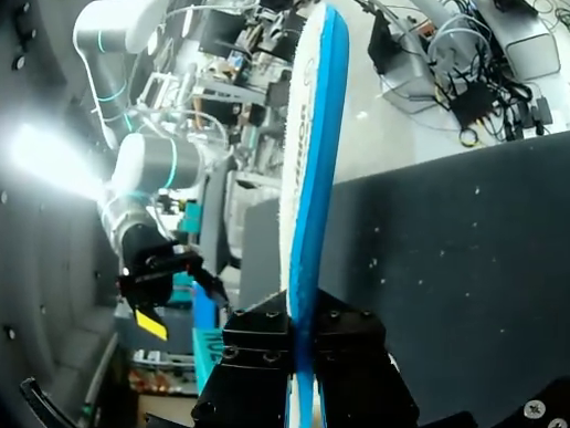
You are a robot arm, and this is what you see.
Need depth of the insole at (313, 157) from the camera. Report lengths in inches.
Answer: About 2.7 inches.
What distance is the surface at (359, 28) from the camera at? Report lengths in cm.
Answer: The surface at (359, 28) sits about 143.6 centimeters away.
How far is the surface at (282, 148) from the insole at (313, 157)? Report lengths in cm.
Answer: About 236.6 centimeters.
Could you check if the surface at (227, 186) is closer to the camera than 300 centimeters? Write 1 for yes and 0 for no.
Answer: 1
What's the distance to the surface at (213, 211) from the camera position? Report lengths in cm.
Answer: It's roughly 152.6 centimeters from the lens.
